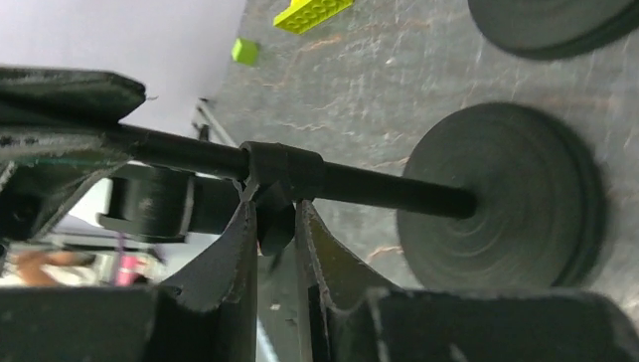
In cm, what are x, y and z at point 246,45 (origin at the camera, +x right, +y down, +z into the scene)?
(-9.4, -17.5, 54.0)

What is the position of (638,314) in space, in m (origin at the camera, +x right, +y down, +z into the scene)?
(0.126, 0.053, 0.183)

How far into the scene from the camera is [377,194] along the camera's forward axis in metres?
0.187

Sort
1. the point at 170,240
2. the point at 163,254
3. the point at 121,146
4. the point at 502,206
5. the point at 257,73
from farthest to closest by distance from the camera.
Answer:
the point at 163,254, the point at 257,73, the point at 170,240, the point at 502,206, the point at 121,146

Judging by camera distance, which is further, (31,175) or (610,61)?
(610,61)

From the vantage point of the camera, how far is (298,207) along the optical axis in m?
0.136

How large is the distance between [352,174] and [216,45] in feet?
1.936

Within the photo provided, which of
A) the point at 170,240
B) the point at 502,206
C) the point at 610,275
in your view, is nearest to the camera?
the point at 610,275

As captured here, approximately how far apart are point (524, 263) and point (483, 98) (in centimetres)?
9.8

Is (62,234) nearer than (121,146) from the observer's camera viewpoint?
No

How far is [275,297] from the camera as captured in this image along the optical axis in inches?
16.14

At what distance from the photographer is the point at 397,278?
0.293m

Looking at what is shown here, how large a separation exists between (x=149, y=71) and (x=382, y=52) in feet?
1.536

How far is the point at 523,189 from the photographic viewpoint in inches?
8.30

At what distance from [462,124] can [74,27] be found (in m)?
0.592

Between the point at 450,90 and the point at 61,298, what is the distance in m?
0.272

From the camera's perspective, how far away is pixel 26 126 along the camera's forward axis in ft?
0.378

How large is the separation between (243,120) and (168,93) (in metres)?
0.221

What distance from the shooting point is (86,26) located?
1.961ft

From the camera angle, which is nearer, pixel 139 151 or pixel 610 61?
pixel 139 151

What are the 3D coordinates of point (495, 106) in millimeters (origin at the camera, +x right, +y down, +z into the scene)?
(92, -39, 231)

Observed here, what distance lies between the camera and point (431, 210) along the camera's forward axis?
0.695 ft

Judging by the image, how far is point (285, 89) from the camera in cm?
46.7
